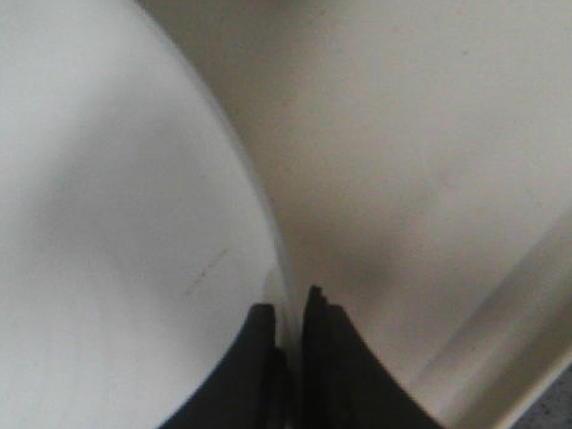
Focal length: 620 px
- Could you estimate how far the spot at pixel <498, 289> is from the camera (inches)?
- 6 in
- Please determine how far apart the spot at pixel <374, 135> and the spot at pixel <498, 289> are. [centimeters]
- 5 cm
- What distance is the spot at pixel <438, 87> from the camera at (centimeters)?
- 14 cm
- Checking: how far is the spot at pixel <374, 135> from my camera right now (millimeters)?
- 140 mm
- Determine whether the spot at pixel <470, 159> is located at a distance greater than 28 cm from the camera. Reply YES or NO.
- NO
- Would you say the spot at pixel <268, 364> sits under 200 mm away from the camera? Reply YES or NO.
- YES
